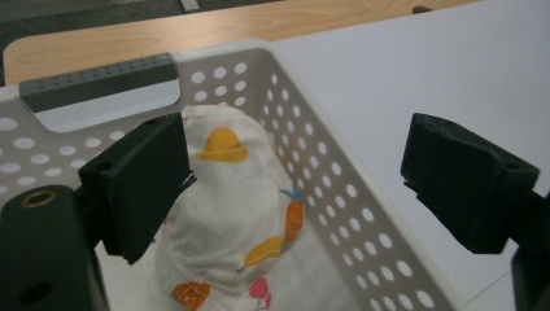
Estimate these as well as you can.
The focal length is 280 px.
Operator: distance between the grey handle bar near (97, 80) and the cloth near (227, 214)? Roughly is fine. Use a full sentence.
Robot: The distance of the grey handle bar near (97, 80) from the cloth near (227, 214) is about 10 cm.
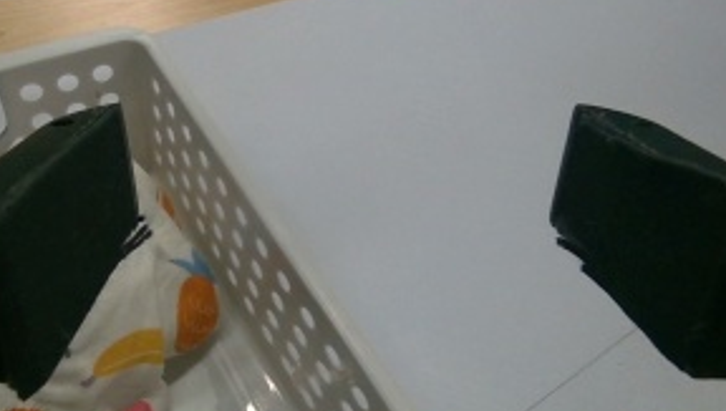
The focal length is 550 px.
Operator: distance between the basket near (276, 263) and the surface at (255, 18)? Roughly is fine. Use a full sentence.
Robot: The distance of the basket near (276, 263) from the surface at (255, 18) is about 24 cm.
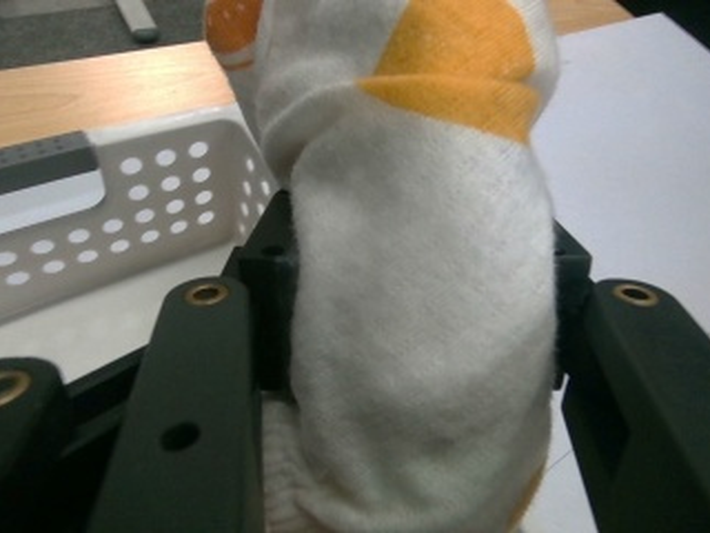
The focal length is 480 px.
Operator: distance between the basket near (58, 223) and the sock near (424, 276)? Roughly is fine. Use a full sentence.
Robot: The distance of the basket near (58, 223) from the sock near (424, 276) is about 19 cm.
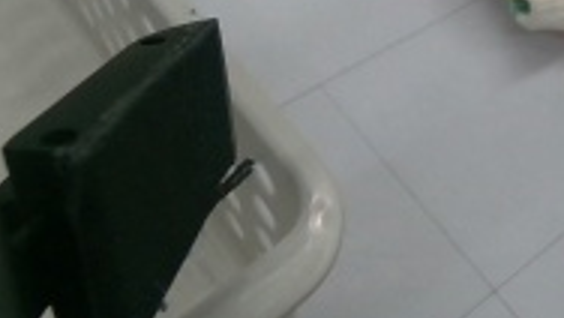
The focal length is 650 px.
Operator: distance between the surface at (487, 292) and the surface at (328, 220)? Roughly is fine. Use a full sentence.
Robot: The distance of the surface at (487, 292) from the surface at (328, 220) is about 10 cm.
